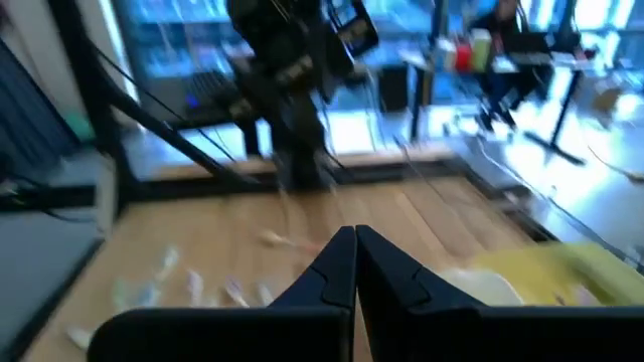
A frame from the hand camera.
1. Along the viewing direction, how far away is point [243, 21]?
Roughly 31.0 centimeters.
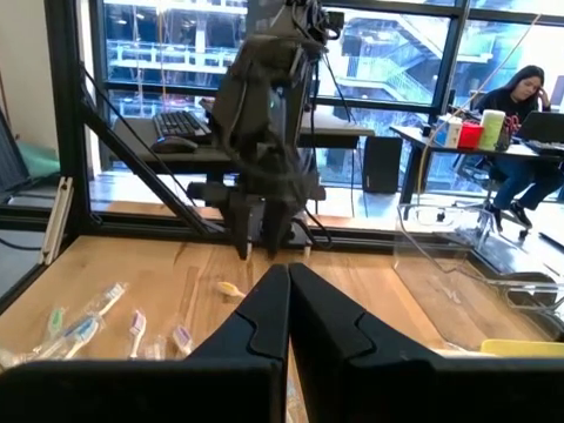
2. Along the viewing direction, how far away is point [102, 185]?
Roughly 335.0 centimeters.
